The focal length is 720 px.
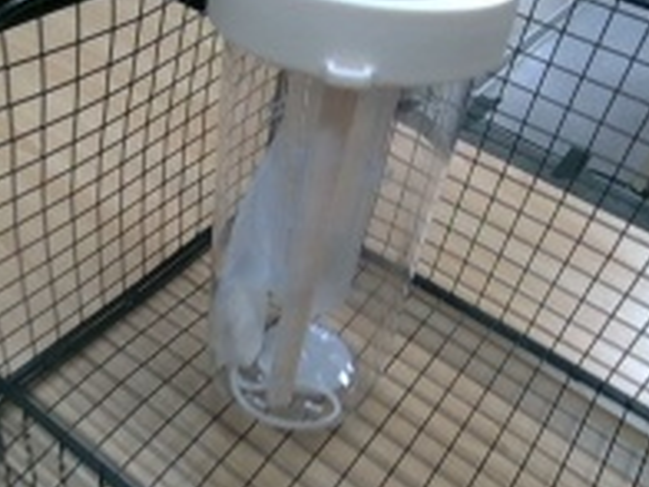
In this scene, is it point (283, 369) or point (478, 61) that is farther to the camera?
point (283, 369)

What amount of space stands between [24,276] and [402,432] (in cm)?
18.0

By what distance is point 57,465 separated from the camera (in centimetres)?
25.9

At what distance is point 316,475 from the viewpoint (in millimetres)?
275

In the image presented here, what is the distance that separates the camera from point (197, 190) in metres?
0.387

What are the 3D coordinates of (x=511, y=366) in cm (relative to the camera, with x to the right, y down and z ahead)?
(8.2, 5.4, 33.1)

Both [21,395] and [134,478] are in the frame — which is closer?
[21,395]

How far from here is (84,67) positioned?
45.7 cm

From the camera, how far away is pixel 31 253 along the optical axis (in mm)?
332

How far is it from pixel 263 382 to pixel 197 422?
38mm

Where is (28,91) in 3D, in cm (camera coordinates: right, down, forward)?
(-18.5, -9.5, 43.1)

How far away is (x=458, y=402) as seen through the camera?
1.023ft

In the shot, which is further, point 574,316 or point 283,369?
point 574,316

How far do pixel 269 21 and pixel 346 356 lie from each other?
0.126 m

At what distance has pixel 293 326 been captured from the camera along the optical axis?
0.791 ft

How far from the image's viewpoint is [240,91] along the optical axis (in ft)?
0.646

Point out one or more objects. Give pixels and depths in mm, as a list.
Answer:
- jar (326, 213): 208 mm

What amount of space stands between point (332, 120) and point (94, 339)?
169 mm
